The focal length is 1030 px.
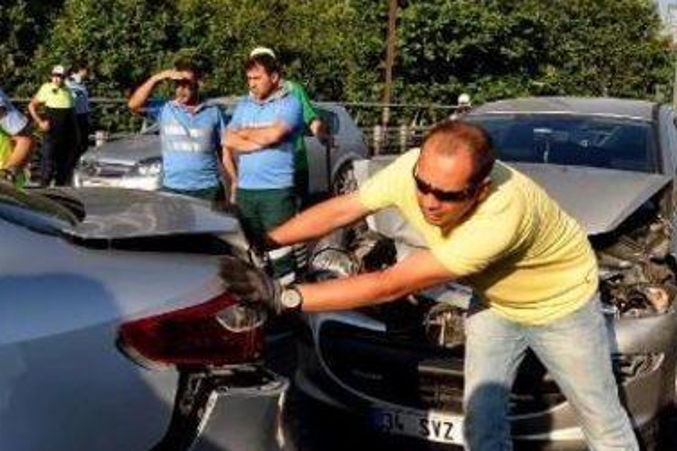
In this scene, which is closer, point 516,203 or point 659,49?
point 516,203

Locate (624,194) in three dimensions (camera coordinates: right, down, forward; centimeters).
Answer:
(140, -15, 496)

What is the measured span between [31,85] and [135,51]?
23.4 feet

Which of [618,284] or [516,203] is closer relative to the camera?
[516,203]

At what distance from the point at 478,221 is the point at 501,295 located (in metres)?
0.47

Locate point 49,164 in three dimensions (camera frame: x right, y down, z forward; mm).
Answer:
(-3722, -782, 13744)

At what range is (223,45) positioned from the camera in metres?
34.3

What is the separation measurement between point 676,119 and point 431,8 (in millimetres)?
25083

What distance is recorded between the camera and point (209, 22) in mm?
32865

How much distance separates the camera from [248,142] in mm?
6164

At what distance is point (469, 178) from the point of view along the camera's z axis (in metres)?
2.90

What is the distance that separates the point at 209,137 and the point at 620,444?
12.6ft

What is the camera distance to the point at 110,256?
8.28 feet

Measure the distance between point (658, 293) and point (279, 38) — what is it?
142ft

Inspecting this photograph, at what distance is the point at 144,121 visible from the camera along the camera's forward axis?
1616cm

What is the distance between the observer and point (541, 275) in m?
3.34

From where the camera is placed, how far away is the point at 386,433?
4185mm

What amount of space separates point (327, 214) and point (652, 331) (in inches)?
59.2

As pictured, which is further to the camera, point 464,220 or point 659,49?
point 659,49

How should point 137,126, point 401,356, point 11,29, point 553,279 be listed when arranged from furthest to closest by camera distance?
point 11,29 > point 137,126 > point 401,356 > point 553,279

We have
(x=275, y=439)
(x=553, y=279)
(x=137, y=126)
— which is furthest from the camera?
(x=137, y=126)

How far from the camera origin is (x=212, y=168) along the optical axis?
665cm

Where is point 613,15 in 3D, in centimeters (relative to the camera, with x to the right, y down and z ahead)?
(1137, -872, 4209)
